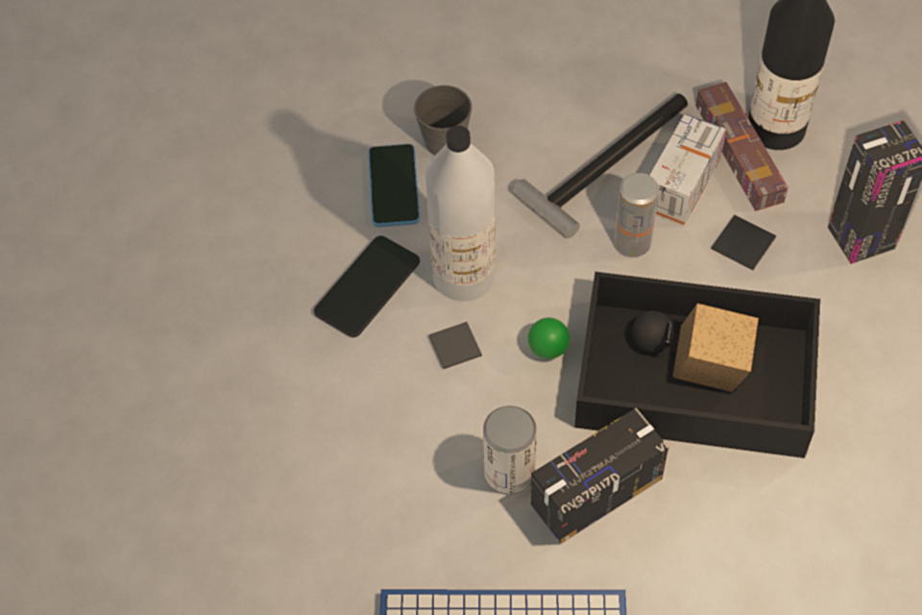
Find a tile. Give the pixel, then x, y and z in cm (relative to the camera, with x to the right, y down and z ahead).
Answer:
(743, 242), at (39.9, -9.2, 213.8)

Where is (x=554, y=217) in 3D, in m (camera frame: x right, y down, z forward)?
(0.133, -0.127, 2.147)

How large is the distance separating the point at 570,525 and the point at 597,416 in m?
0.158

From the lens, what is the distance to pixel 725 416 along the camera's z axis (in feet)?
6.274

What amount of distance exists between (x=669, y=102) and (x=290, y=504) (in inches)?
32.61

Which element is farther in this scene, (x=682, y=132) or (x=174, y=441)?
(x=682, y=132)

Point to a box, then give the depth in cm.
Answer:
(877, 191), 197.8 cm

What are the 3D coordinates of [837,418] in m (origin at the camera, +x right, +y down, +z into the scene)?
(0.496, 0.146, 1.991)

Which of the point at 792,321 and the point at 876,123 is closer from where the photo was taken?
the point at 792,321

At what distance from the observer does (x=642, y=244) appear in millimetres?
2108

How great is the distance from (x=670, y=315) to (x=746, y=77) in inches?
17.82

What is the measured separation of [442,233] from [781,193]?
51.6 cm

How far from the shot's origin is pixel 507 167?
222.7cm

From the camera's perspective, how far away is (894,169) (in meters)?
1.948

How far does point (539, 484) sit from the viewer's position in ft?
6.085

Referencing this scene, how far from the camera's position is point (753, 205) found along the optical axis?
217.1cm

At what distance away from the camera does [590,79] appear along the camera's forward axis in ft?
7.591

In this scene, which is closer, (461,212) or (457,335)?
(461,212)

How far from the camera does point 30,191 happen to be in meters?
2.225
